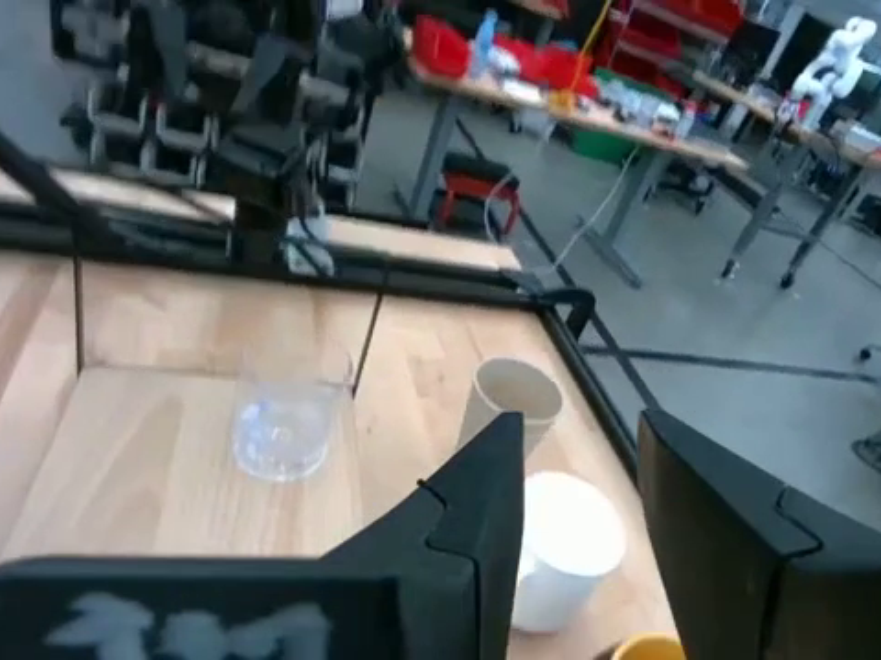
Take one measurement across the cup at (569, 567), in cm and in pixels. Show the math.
Real span ≈ 10.4 cm
Endpoints: (564, 626), (579, 478)
Apparent span = √((579 - 564)² + (626 - 478)²) = 149 px
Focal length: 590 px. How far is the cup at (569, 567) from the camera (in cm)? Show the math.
Distance from the camera = focal length · real span / apparent span = 590 · 10.4 / 149 = 41.2 cm
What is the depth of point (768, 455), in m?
2.297
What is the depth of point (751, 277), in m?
3.941
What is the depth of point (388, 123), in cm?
373.7
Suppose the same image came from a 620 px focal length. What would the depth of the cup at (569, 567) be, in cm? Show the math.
Distance from the camera = focal length · real span / apparent span = 620 · 10.4 / 149 = 43.3 cm
